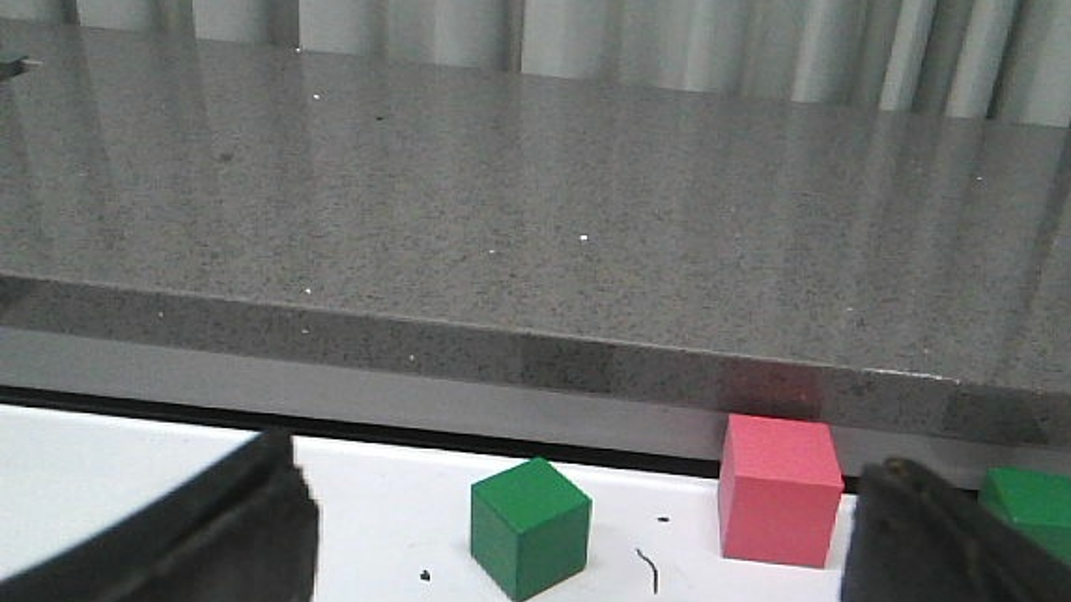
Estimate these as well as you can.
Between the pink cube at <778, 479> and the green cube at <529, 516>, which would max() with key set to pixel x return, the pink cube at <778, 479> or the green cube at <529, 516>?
the pink cube
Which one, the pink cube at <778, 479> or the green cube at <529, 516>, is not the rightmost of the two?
the green cube
